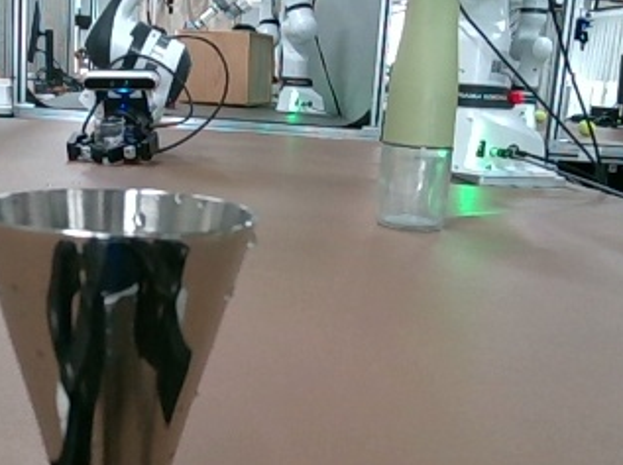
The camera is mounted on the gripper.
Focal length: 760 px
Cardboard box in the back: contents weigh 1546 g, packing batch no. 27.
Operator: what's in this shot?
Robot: A shiny metal cup up close on a brown tabletop, with an olive-green and clear bottle-like object, white robot arms and a cardboard box behind it.
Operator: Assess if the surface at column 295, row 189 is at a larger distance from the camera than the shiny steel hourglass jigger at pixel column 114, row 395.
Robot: Yes.
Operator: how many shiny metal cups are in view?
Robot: Just one
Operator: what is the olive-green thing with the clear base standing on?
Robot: It's standing on the brown tabletop.
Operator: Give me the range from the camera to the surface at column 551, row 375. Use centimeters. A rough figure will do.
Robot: 40cm.
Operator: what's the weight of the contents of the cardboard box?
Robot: 1546 g
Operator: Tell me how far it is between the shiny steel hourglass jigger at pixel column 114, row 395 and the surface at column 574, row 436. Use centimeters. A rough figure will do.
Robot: 26cm.
